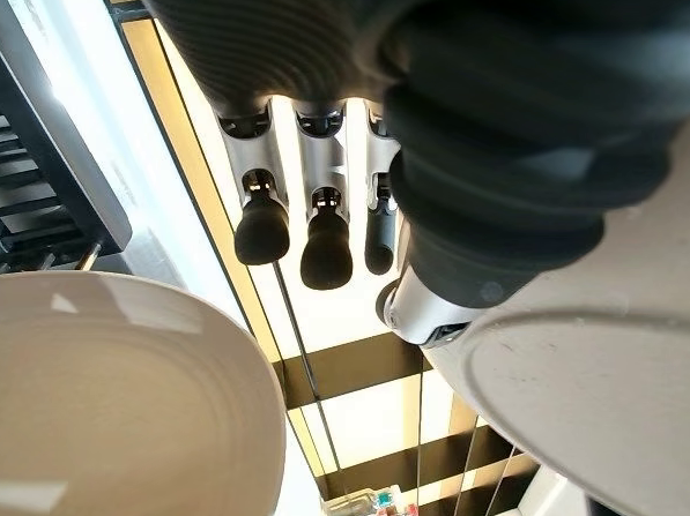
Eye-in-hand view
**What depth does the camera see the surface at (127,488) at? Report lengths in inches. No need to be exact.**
7 in.

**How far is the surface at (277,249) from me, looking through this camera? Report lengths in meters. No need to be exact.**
0.13 m.

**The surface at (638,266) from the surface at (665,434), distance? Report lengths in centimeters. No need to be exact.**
7 cm.

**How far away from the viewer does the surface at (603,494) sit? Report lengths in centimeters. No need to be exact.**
14 cm.

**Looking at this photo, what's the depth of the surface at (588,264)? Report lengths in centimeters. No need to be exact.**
8 cm.

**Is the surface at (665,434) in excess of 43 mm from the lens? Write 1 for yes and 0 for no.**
1

